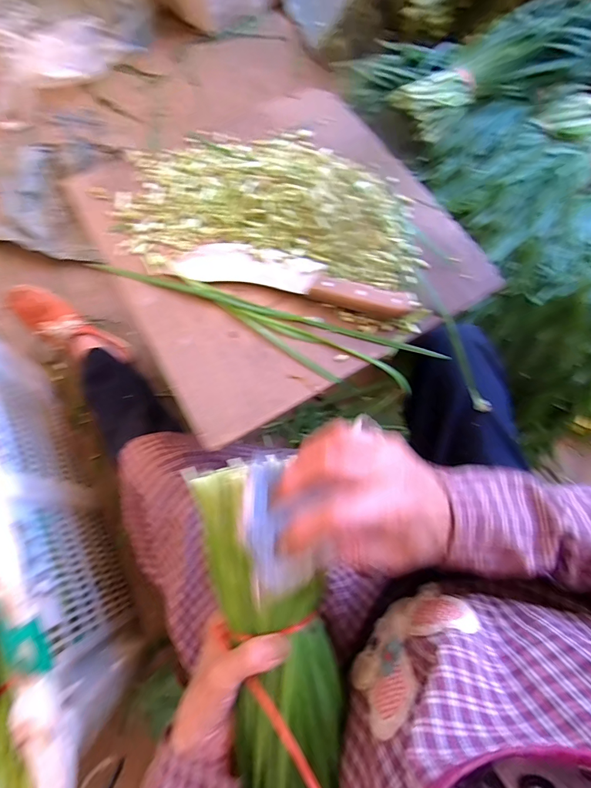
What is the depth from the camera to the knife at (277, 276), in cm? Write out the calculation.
Edges: (177, 257), (418, 306)
Real size across the view ≈ 29.5 cm
Apparent size = √((418 − 177)² + (306 − 257)²) = 246 px
Focal length ≈ 370 px
Distance = focal length × real size / apparent size = 370 × 29.5 / 246 = 44.4 cm
